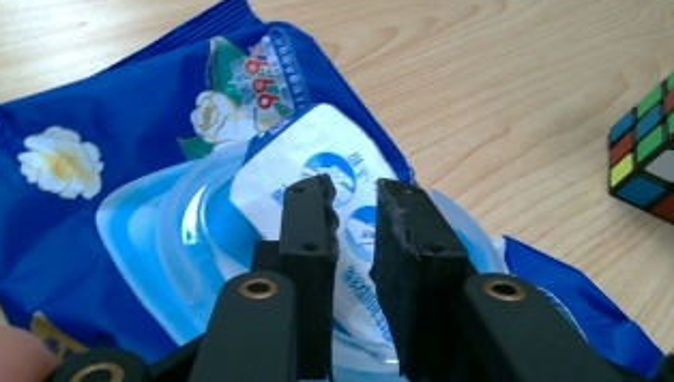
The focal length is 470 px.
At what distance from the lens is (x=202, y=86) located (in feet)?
0.506

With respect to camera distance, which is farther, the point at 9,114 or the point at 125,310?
the point at 9,114

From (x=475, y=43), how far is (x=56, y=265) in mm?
279

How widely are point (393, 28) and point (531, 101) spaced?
0.093 m

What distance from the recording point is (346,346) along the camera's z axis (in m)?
0.111

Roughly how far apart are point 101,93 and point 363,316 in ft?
0.342

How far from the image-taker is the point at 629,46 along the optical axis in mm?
367

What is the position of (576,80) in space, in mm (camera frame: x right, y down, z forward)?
(153, -71, 314)

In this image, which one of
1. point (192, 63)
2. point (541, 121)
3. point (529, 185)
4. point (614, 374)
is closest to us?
point (614, 374)

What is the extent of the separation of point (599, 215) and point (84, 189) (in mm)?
227

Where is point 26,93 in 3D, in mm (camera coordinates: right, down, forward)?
(-130, -41, 188)

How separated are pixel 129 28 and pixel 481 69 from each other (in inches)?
7.93

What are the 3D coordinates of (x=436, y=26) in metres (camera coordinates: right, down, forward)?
(0.064, -0.106, 0.311)

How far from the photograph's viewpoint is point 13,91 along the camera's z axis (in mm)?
186

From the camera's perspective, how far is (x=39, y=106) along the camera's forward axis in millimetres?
132

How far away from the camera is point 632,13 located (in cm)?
40.7

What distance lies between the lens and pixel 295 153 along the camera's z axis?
5.35 inches

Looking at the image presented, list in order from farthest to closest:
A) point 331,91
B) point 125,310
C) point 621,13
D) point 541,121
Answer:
point 621,13 → point 541,121 → point 331,91 → point 125,310

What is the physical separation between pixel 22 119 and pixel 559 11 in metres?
0.376

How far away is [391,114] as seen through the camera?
24.2 centimetres

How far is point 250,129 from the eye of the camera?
0.539 feet

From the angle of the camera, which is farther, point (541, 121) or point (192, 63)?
point (541, 121)

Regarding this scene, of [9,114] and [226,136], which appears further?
[226,136]
